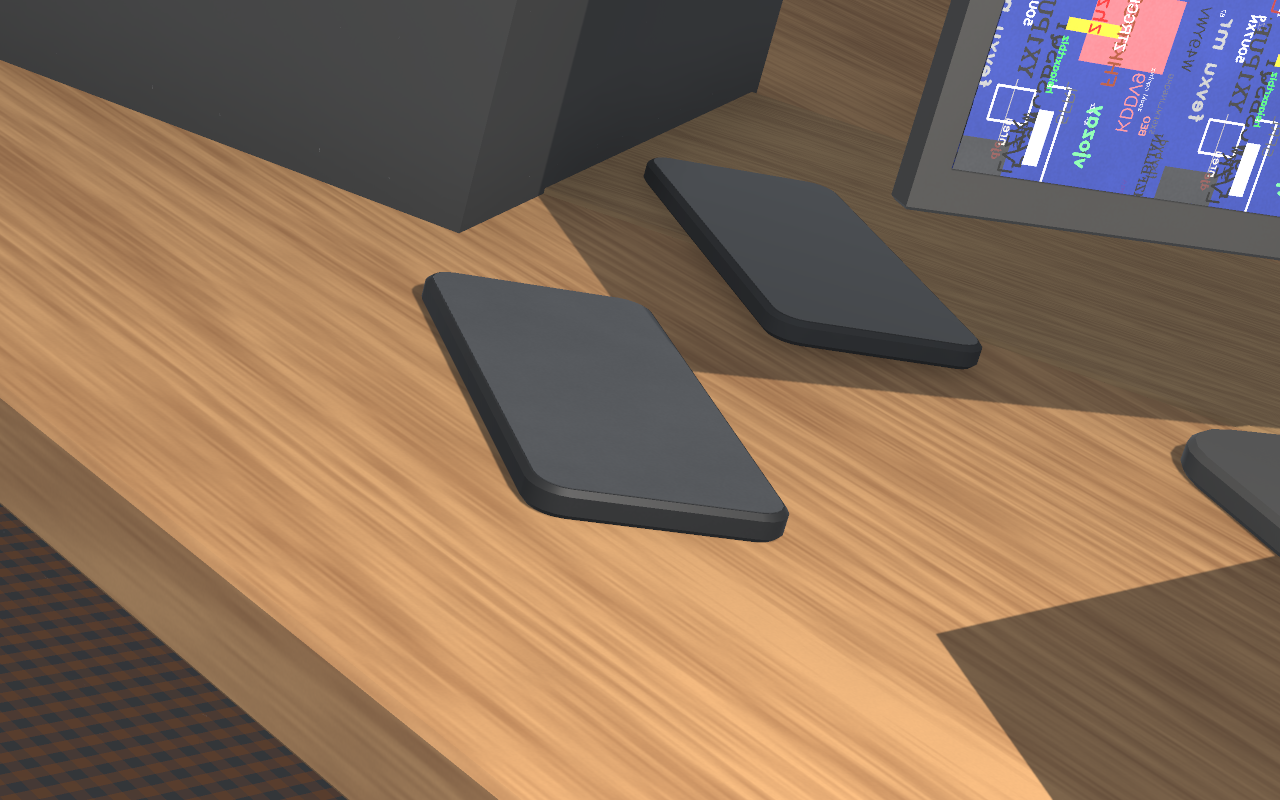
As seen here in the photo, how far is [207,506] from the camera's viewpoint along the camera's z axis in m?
0.602

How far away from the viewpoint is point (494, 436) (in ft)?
2.218

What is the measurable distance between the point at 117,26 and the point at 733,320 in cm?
22.2

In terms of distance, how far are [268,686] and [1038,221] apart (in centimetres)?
22.1

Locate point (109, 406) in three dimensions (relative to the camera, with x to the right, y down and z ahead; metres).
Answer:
(-0.128, 0.002, 0.639)

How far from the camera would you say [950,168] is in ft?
2.075

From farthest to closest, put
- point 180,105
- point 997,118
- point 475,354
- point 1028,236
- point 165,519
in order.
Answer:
point 1028,236 → point 180,105 → point 475,354 → point 997,118 → point 165,519

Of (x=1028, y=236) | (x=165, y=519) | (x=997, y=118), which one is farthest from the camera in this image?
(x=1028, y=236)

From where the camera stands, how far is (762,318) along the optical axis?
812mm

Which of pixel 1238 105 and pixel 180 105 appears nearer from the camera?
pixel 1238 105

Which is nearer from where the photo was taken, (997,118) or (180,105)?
(997,118)

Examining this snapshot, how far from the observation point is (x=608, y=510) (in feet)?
2.125

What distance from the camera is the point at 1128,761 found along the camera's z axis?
1.980 feet

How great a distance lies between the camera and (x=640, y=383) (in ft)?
2.375

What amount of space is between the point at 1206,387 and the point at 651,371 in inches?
9.16

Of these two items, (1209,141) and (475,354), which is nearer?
(1209,141)

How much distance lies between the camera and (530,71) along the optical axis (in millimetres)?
837

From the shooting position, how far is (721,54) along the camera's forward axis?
103.1 centimetres

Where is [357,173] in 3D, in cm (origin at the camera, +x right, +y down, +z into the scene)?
(-8.9, -7.1, 83.7)

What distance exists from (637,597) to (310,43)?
28.5 centimetres

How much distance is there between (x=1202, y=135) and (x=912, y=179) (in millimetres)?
79

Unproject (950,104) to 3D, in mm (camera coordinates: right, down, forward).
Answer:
(73, -70, 625)

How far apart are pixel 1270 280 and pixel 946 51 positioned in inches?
17.42
